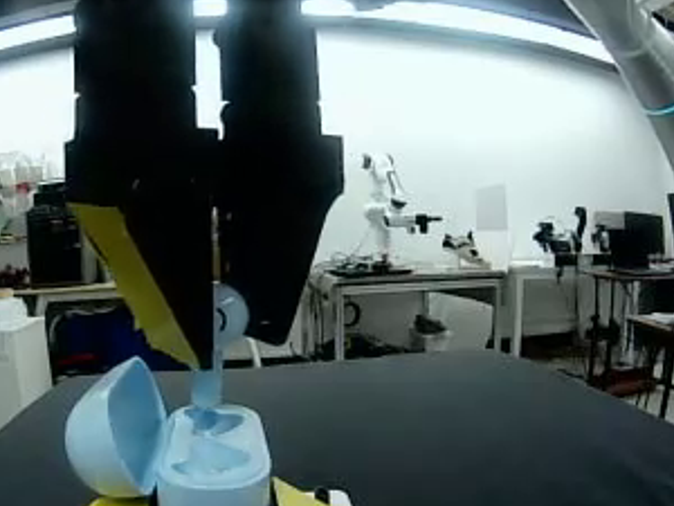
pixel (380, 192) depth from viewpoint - 3.05 metres.
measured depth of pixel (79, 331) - 2.51 metres.
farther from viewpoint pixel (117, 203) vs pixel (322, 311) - Pixel (322, 311).
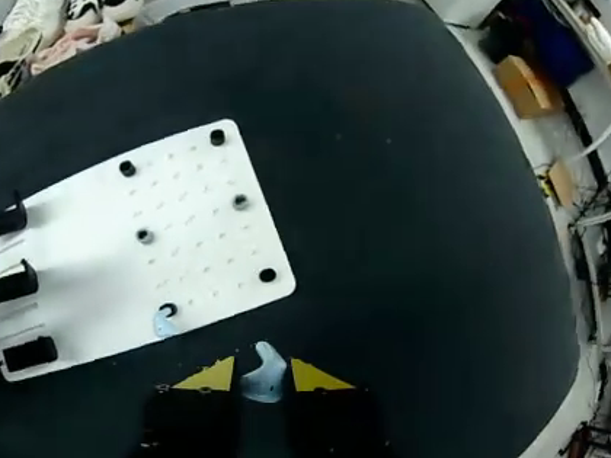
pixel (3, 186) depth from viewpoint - 0.20 metres.
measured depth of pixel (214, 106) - 0.26 metres.
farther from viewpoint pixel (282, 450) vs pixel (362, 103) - Pixel (362, 103).
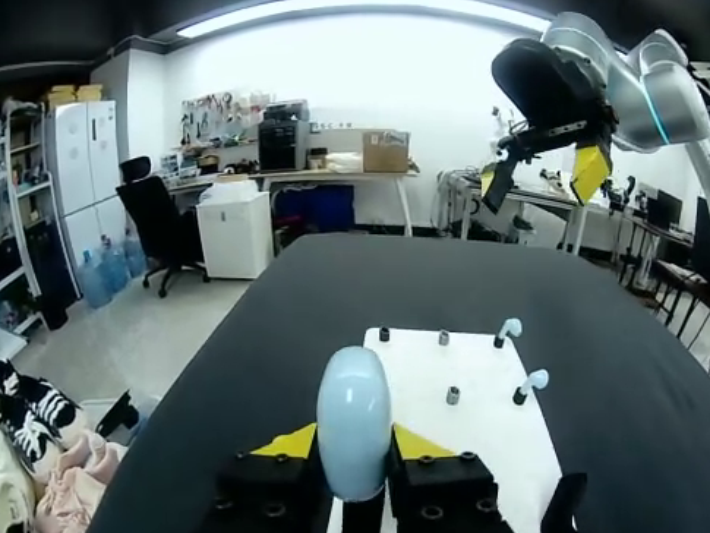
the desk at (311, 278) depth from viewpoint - 0.46 metres.
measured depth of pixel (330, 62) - 2.60 metres.
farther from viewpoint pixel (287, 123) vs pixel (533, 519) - Pixel (287, 123).
